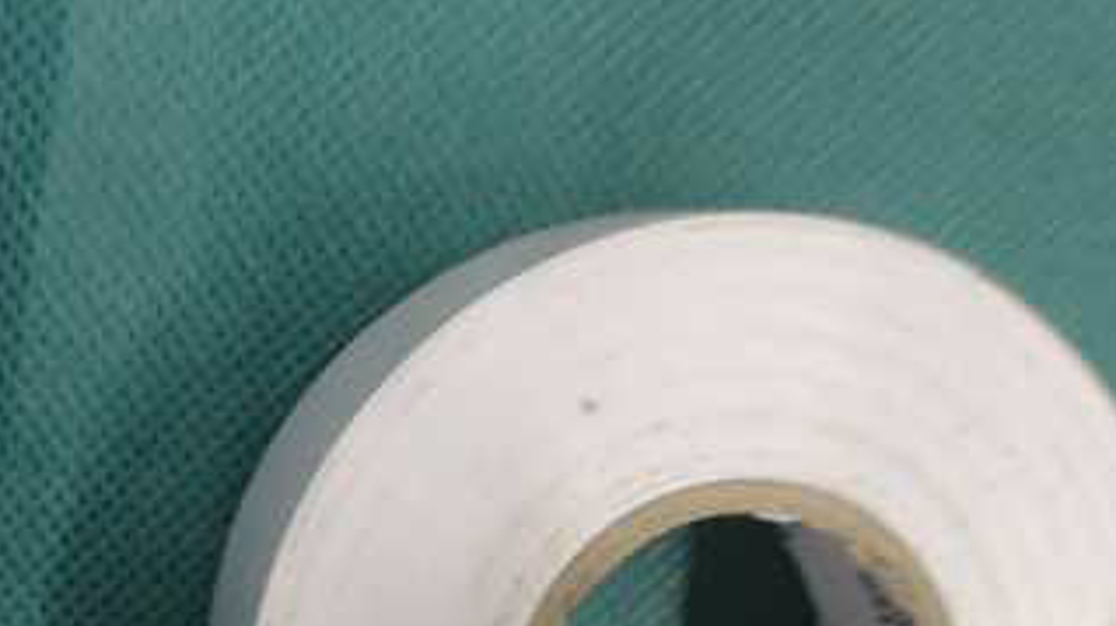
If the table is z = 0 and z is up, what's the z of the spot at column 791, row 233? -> roughly 1.8 cm
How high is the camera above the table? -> roughly 17.2 cm
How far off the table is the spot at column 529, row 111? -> roughly 0.0 cm
